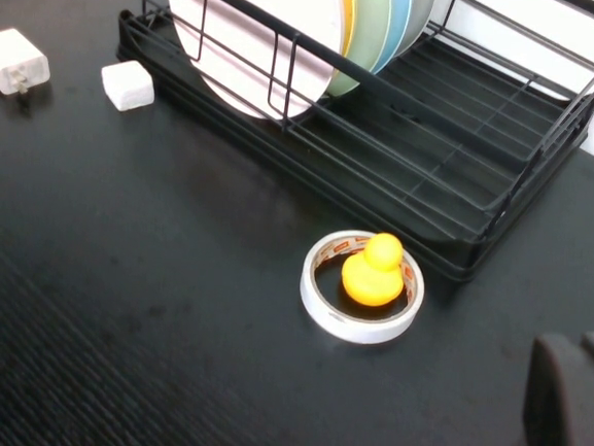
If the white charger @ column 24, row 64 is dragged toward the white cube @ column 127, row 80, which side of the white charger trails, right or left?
left
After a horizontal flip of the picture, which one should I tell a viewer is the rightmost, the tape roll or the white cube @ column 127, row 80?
the white cube
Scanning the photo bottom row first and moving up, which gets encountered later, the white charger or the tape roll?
the white charger
